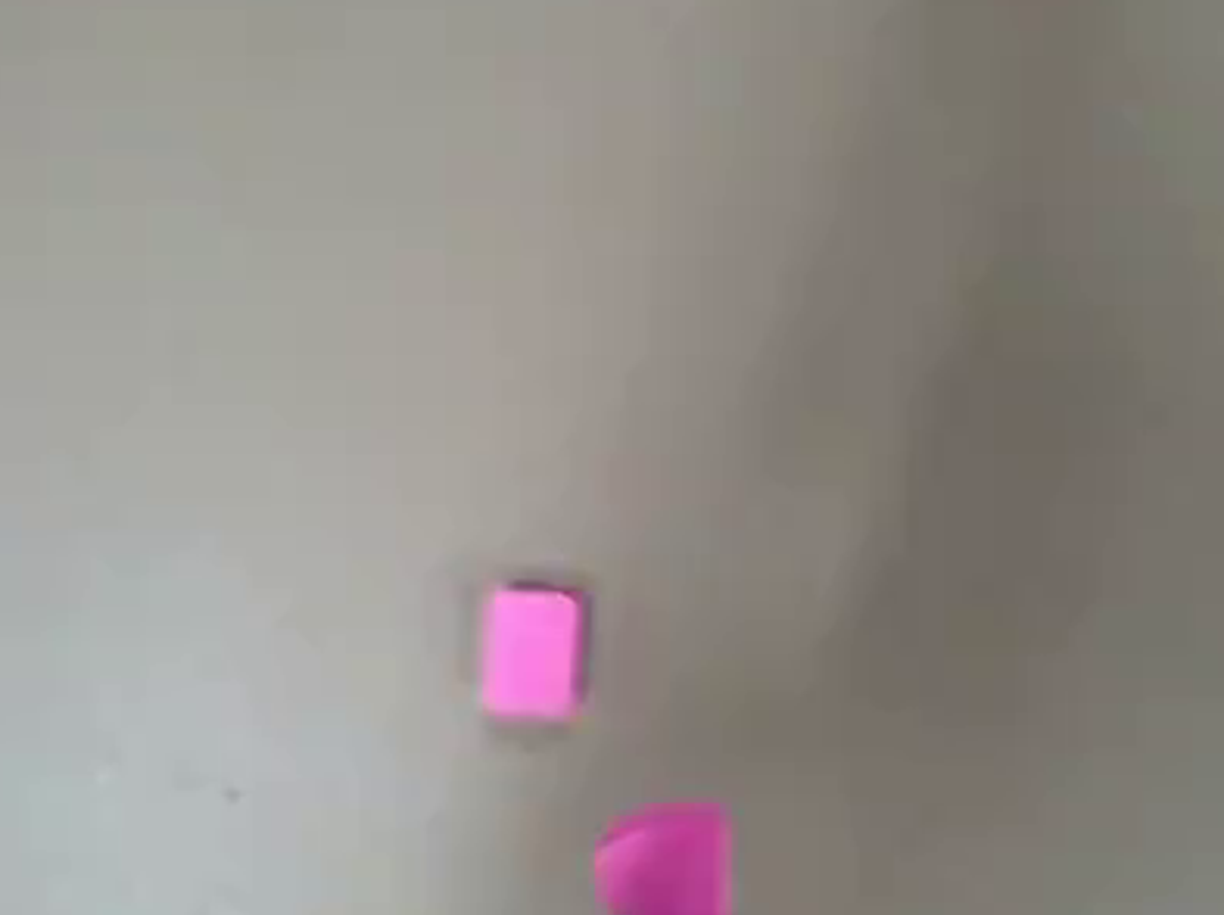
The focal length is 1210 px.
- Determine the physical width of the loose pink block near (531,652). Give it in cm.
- approximately 2.8cm
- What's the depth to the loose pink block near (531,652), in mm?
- approximately 317mm
